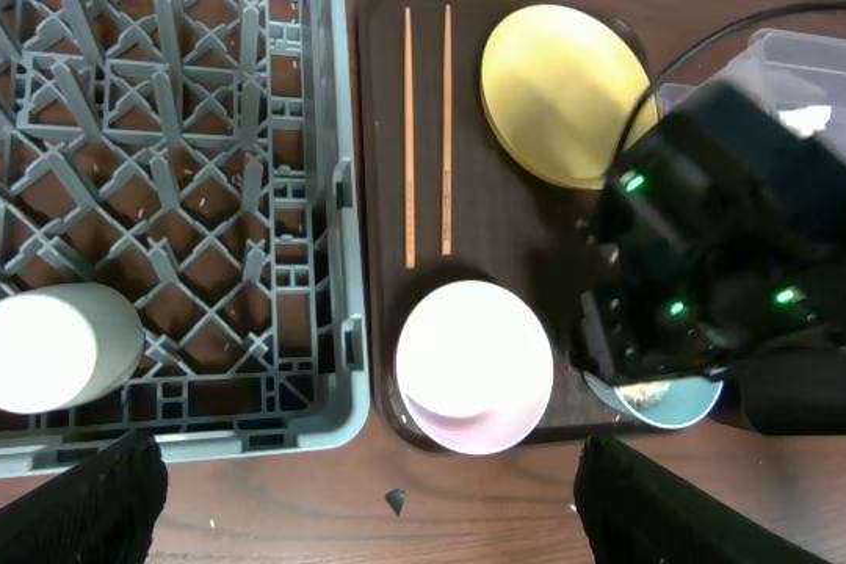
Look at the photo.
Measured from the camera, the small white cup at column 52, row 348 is 9.3 in away.
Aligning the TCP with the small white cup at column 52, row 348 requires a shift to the left.
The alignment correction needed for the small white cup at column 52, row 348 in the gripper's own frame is 5.7 in to the left and 2.4 in down.
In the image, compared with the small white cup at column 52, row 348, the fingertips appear lower.
